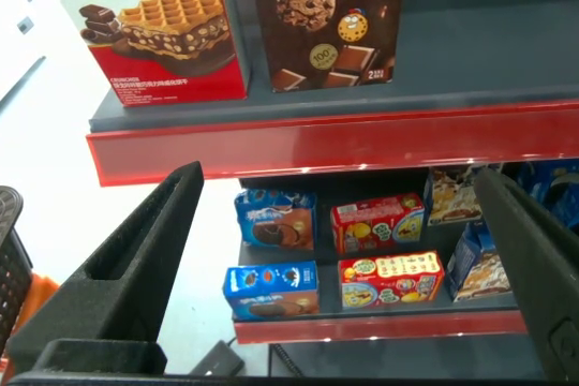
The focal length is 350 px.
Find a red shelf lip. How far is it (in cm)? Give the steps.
Pixel: (569, 129)
Opposite edges: (370, 113), (373, 168)
Apparent span = √((373 − 370)² + (168 − 113)²) = 55 px
Actual span ≈ 3.9 cm
Depth = focal length × actual span ÷ apparent span = 350 × 3.9 ÷ 55 = 24.8 cm
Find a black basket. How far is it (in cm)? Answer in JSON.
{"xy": [0, 266], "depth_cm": 27.1}
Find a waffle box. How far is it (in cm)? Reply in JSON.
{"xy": [164, 43], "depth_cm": 22.0}
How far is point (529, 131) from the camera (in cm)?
23.8
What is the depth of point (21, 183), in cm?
164.2
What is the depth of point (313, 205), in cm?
56.0
